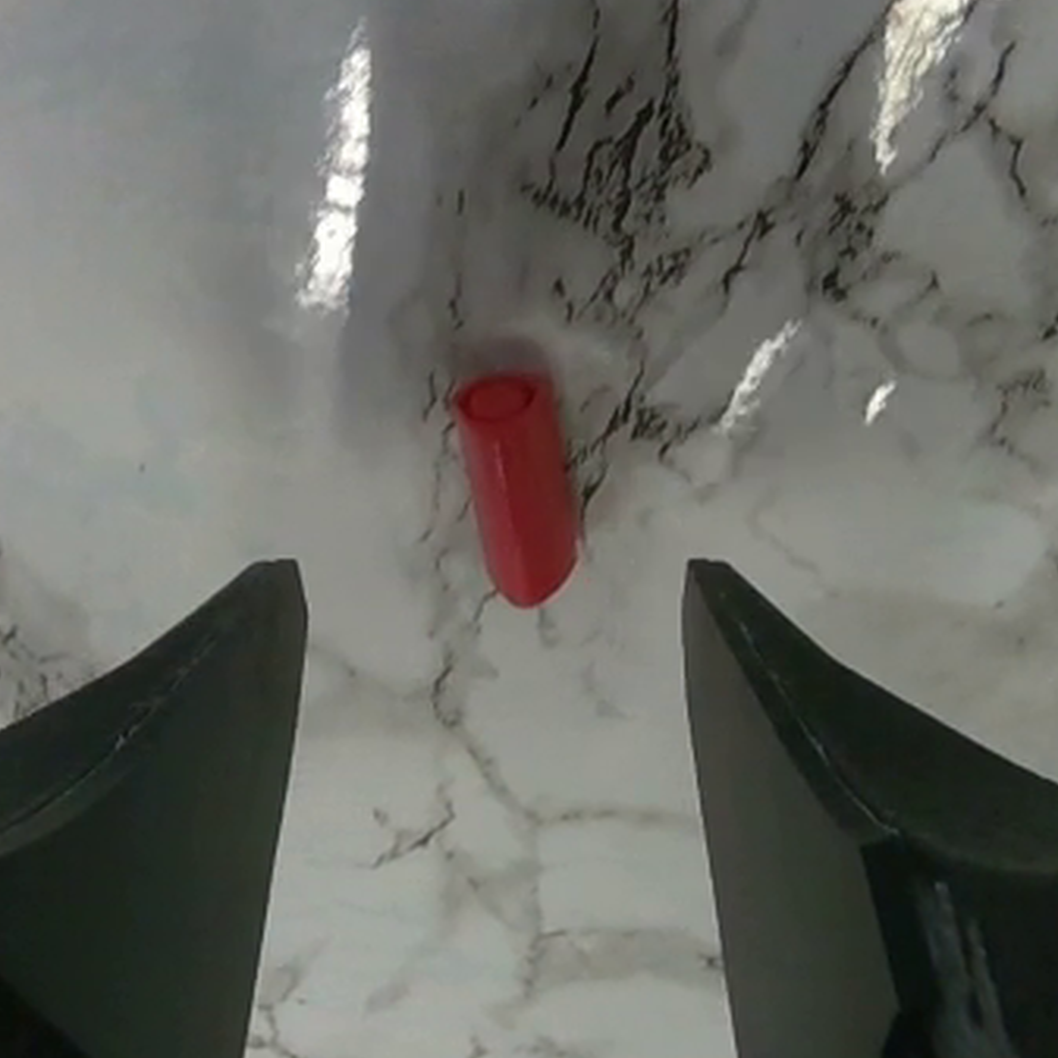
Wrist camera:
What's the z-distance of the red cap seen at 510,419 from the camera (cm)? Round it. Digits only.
15

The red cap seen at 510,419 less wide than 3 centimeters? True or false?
True

